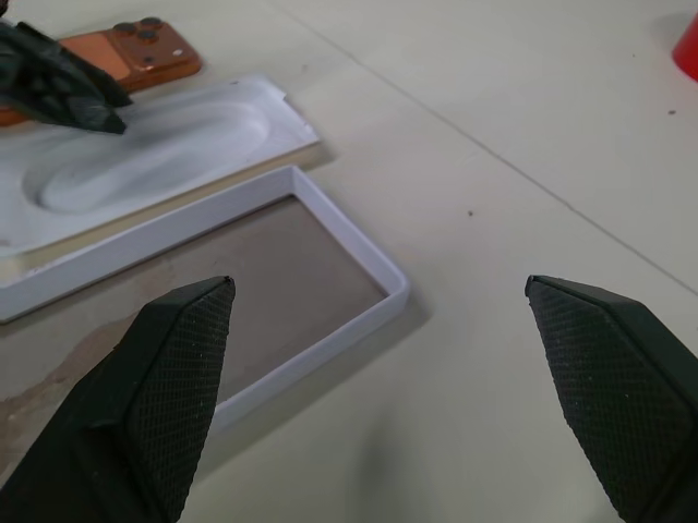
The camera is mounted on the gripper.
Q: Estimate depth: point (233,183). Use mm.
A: 246
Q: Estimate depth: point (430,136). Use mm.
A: 279
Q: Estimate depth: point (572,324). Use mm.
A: 84
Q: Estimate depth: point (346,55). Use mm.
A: 348
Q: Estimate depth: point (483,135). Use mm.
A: 280
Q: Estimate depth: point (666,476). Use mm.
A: 60
